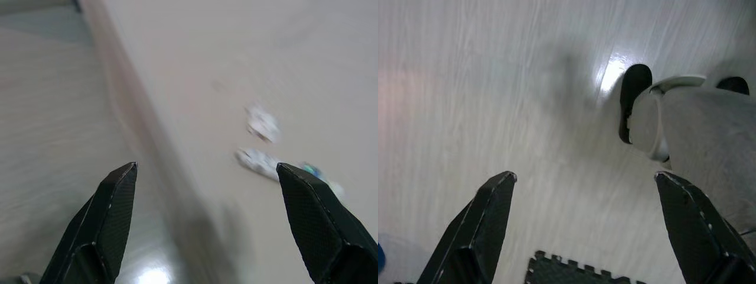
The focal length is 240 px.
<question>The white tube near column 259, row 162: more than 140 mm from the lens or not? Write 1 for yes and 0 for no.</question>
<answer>1</answer>
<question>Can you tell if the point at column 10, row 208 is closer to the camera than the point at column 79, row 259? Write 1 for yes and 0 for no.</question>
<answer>0</answer>
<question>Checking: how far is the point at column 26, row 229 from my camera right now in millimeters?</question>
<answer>810 mm</answer>
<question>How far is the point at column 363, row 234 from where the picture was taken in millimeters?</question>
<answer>67 mm</answer>
